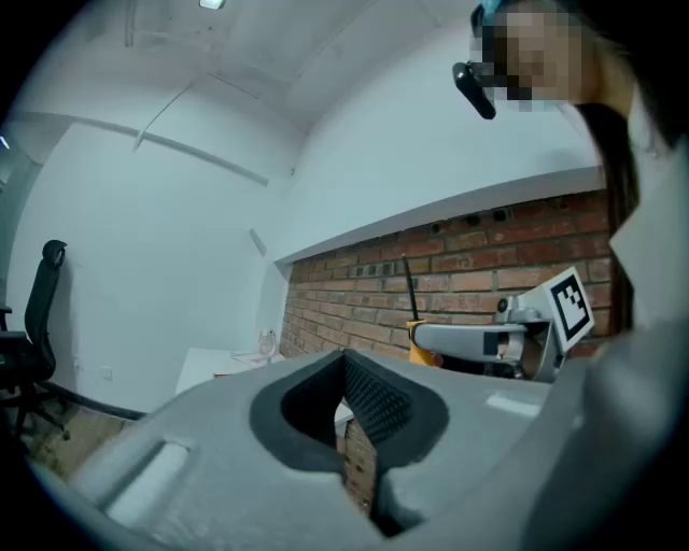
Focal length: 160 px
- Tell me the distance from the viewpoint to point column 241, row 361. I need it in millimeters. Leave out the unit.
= 794
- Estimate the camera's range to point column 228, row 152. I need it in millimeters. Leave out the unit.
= 1012
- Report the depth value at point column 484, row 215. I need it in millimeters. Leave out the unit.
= 369
